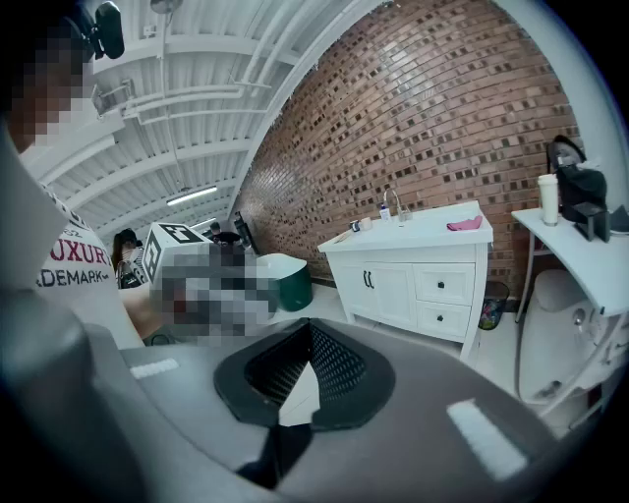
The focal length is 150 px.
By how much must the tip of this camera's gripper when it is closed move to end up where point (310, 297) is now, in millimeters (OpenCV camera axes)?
(-61, 574, 1776)

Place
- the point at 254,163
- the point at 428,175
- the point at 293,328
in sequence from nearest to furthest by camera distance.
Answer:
1. the point at 293,328
2. the point at 428,175
3. the point at 254,163

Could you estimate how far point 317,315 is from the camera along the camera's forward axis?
1582 millimetres

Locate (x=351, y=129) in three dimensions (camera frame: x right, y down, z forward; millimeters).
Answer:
(319, -1062, 1085)

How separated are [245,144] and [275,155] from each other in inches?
50.78

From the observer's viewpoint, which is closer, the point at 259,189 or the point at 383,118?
the point at 383,118

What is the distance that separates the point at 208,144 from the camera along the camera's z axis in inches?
86.55

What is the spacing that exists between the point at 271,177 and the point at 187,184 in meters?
2.860

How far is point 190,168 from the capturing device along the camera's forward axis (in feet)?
8.530

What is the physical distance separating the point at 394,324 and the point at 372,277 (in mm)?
374

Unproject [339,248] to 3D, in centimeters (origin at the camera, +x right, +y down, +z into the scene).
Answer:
(16.8, -0.8, 101.6)

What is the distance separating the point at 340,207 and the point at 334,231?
0.308 m

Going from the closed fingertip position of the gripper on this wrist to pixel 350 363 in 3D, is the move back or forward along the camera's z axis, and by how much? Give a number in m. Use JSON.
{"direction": "back", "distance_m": 0.038}

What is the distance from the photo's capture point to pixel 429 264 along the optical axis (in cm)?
60.6

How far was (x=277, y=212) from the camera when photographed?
2.619 metres

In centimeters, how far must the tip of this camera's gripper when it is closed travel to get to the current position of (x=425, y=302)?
85.5

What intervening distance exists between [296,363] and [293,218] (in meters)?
2.305

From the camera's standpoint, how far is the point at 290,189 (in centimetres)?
208.2

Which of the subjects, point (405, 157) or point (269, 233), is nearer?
point (405, 157)

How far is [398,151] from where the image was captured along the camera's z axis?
0.909 meters

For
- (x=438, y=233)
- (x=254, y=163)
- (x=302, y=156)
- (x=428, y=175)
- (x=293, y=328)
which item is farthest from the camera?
(x=254, y=163)

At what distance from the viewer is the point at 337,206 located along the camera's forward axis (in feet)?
5.127

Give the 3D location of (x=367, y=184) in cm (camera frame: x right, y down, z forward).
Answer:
(45.9, -57.7, 121.7)

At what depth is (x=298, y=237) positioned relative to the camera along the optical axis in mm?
2390

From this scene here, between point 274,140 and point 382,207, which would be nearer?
point 382,207

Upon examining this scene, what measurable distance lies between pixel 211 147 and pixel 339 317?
3654mm

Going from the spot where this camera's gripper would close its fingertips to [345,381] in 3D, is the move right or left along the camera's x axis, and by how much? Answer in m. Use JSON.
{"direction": "right", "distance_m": 0.024}
